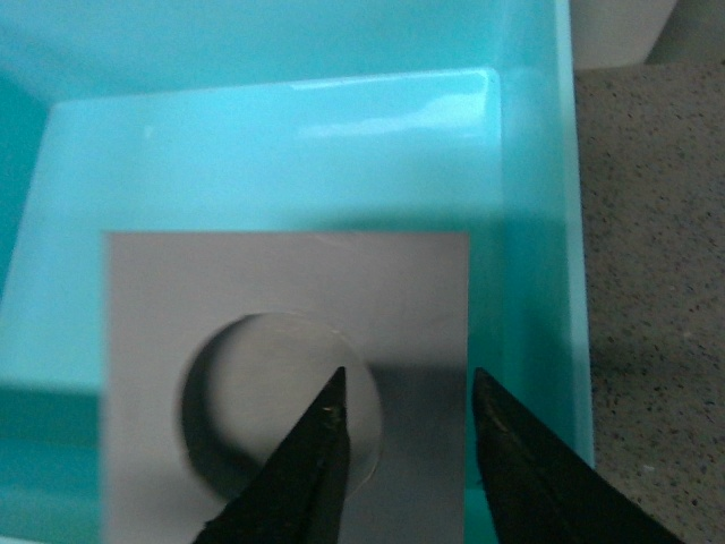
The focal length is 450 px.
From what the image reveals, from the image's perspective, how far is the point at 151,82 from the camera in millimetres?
280

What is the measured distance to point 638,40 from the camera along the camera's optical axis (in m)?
0.22

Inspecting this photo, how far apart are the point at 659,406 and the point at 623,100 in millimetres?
152

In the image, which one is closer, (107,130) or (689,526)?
(689,526)

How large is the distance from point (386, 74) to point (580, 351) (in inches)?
7.97

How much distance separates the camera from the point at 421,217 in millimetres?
235

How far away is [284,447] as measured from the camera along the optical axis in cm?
7.3

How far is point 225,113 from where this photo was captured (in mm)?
276

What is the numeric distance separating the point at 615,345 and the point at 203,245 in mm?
184

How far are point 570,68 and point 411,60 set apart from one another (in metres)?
0.13

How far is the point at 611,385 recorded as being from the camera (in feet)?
0.66

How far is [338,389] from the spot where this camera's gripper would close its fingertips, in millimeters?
17

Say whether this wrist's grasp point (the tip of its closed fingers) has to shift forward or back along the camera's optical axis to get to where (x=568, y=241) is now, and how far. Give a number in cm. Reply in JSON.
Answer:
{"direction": "forward", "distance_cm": 2.1}

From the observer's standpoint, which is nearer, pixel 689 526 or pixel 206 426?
pixel 206 426

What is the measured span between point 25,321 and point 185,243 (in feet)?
0.75

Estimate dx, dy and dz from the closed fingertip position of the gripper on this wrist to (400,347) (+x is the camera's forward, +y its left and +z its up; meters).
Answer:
(0.003, -0.001, 0.006)

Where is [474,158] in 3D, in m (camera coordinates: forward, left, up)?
(0.237, -0.058, 0.063)

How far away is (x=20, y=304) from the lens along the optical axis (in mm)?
275

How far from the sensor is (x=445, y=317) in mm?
103

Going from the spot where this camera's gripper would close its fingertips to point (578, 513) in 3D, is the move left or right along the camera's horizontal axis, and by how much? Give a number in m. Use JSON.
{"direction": "right", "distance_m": 0.021}

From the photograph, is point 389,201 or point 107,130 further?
point 107,130

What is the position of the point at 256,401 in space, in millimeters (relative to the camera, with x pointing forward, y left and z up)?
(115, 27, -32)

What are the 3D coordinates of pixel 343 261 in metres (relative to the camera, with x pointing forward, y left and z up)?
(0.107, 0.005, 0.004)

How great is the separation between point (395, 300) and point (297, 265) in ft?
0.08

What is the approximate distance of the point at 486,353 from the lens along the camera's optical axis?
0.21 meters

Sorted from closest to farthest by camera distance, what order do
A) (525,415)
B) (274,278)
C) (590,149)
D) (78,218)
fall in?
(525,415)
(274,278)
(590,149)
(78,218)

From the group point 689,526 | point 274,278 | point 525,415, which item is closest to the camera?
point 525,415
